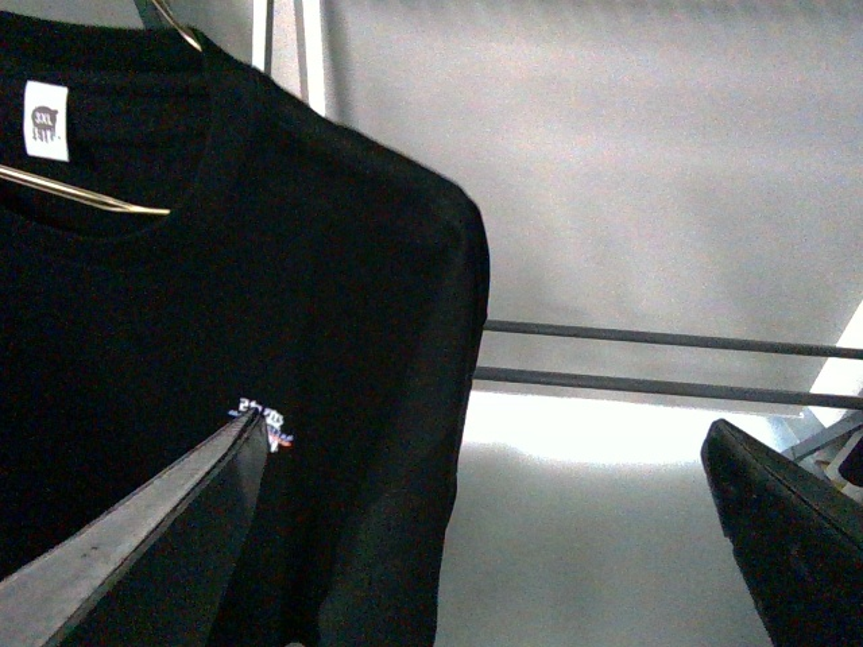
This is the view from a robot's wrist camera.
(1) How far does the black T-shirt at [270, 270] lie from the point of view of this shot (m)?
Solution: Approximately 0.254 m.
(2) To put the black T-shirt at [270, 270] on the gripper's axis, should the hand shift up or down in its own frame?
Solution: Down.
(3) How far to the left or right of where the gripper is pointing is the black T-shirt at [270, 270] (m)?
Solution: Left 0.086 m.
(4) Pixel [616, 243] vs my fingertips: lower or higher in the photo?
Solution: Higher.
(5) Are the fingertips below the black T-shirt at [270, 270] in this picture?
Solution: Yes.
